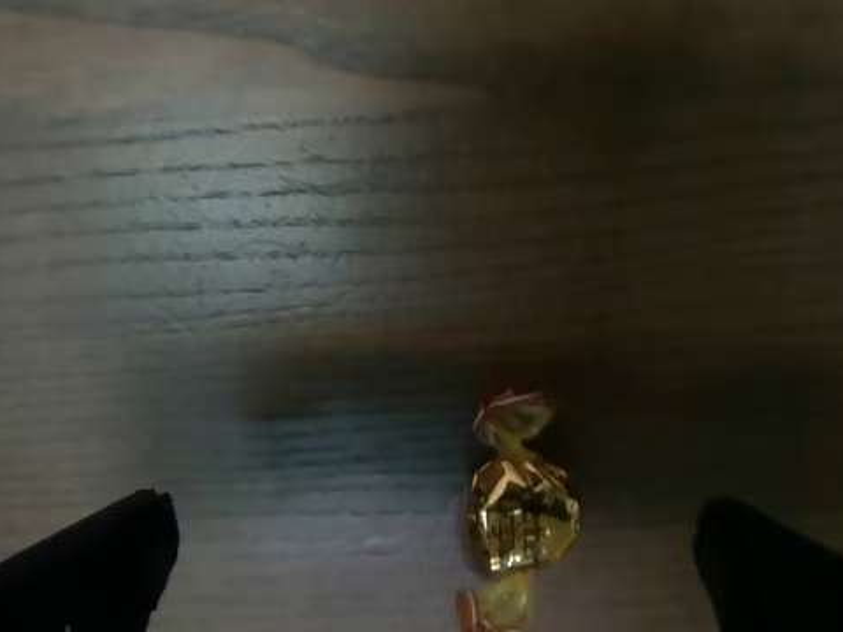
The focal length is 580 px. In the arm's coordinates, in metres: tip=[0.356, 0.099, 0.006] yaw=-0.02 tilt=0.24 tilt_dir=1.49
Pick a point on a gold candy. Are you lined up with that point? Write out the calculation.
Gold candy: at (518, 501)
Where the gripper would land: (442, 443)
Gap right in the picture ≈ 0.014 m
Gap up in the picture ≈ -0.006 m
Picture right, in the arm's axes = (cos(yaw), sin(yaw)) = (cos(-0.02), sin(-0.02)) = (1.000, -0.020)
Picture up, in the arm's axes = (-sin(yaw), cos(yaw)) = (0.020, 1.000)
Move = gap right × picture right + gap up × picture up = 0.014 × (1.000, -0.020) + (-0.006) × (0.020, 1.000) = (0.014, -0.006) m
Goal = tip + move = (0.356, 0.099) + (0.014, -0.006) = (0.370, 0.093) m
Distance to move = √(0.014² + (-0.006)²) = 0.015 m
Lined up (within 0.02 m)? 0.015 < 0.02, so yes
